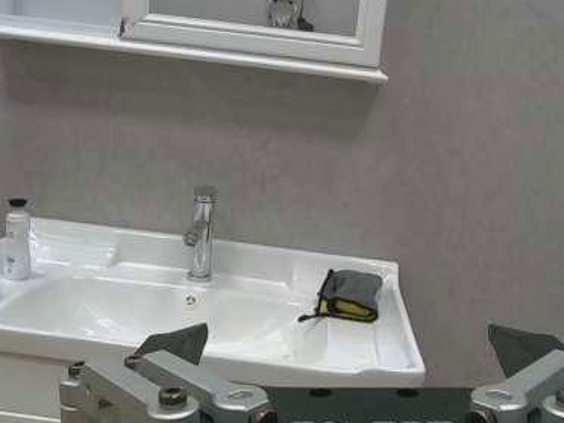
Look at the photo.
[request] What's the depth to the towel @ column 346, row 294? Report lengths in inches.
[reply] 43.0
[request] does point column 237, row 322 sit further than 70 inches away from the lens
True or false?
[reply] false
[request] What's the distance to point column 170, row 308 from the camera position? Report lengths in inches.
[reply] 45.5
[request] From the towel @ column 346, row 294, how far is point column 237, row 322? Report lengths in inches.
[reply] 8.4
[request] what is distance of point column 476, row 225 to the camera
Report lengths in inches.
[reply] 47.1
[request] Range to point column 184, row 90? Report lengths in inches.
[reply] 47.4
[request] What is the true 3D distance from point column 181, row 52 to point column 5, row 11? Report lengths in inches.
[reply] 15.1
